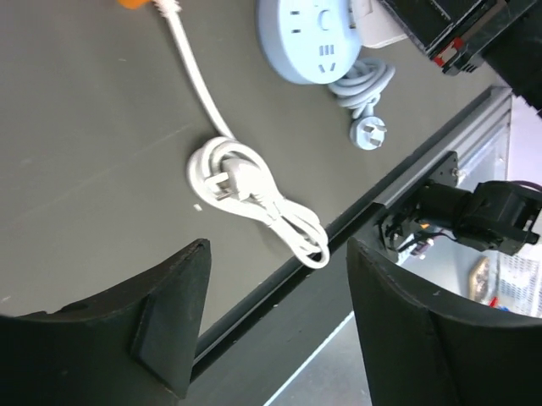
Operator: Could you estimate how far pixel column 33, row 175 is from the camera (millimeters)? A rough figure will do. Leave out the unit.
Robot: 204
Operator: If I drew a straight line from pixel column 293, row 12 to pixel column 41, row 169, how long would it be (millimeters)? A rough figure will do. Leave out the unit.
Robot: 211
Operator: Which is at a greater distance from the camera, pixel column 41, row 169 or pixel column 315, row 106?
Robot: pixel column 315, row 106
